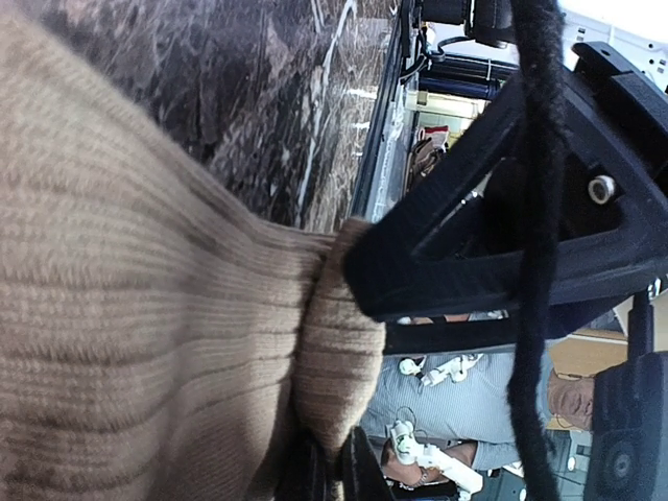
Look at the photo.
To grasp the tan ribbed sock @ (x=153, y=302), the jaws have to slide left.
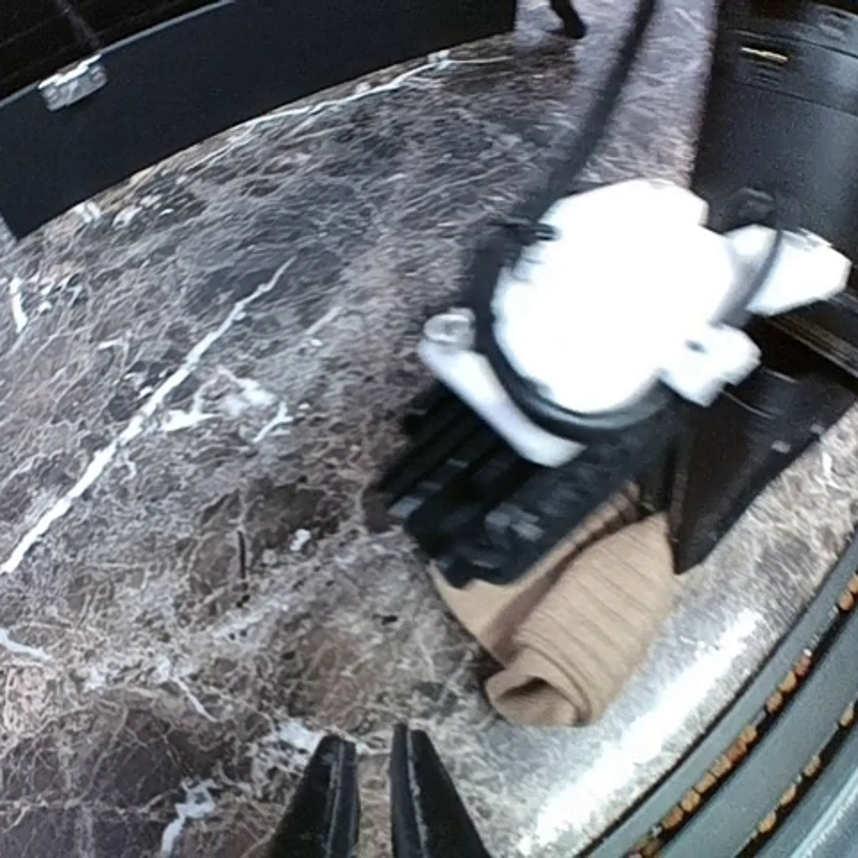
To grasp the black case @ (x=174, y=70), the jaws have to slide left.
